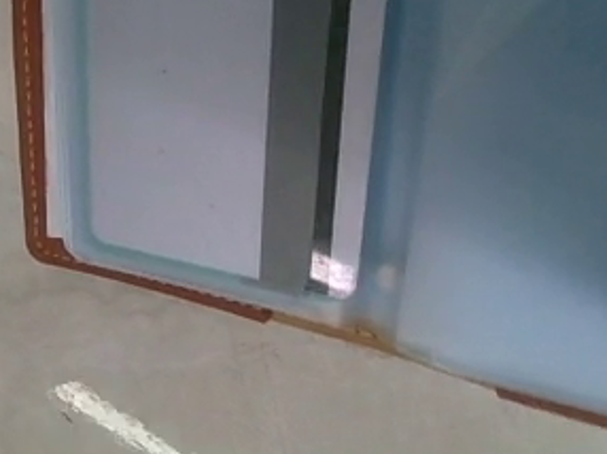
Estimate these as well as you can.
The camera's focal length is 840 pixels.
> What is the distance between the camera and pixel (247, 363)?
0.169 metres.
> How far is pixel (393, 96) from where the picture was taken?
0.129 metres.
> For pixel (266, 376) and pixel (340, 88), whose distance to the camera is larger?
Pixel (266, 376).
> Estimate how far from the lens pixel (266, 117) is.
0.139 metres.
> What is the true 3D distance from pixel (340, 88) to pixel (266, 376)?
0.065 metres.
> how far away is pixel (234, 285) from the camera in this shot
0.152 metres.
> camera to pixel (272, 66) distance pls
0.136 metres.
